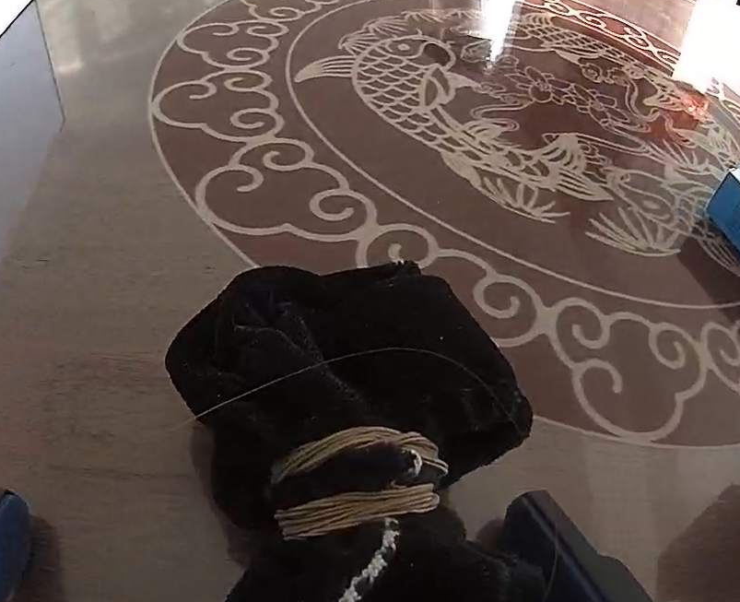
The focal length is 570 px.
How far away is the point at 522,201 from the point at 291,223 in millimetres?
80

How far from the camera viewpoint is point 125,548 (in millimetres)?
102

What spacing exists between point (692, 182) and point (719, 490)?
0.471 feet

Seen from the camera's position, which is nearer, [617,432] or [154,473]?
[154,473]

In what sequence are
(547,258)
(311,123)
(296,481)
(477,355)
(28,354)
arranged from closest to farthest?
(296,481) → (477,355) → (28,354) → (547,258) → (311,123)

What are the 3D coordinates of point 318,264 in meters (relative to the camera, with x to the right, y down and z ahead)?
(-0.014, -0.010, 0.157)

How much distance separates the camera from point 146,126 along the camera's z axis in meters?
0.189

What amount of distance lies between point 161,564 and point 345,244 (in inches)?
3.92

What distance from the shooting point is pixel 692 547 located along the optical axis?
120 millimetres

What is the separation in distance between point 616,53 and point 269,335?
30.6cm

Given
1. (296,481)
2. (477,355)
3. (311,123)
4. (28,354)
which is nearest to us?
(296,481)

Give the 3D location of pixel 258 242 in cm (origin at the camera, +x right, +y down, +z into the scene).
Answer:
(-3.2, -1.7, 15.9)

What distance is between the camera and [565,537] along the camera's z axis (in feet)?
0.307

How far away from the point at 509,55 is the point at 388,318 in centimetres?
21.3

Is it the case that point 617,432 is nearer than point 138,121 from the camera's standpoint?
Yes

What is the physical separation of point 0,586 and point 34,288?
0.287 ft

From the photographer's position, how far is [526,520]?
105mm

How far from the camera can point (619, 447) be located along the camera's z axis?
0.135m

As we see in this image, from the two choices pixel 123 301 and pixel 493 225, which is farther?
pixel 493 225

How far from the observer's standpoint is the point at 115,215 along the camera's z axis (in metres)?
0.159

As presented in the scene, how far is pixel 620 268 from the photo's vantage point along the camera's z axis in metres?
0.176

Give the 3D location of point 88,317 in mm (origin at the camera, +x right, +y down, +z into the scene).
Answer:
(-73, 4, 135)

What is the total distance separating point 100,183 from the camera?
0.167 meters
